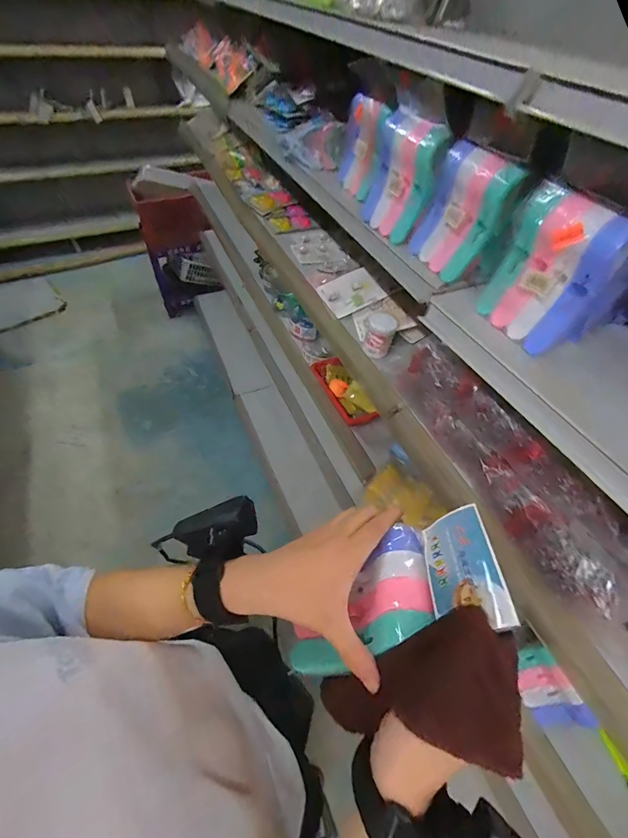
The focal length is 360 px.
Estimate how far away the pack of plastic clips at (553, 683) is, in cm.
55.9
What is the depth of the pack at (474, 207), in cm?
43.6
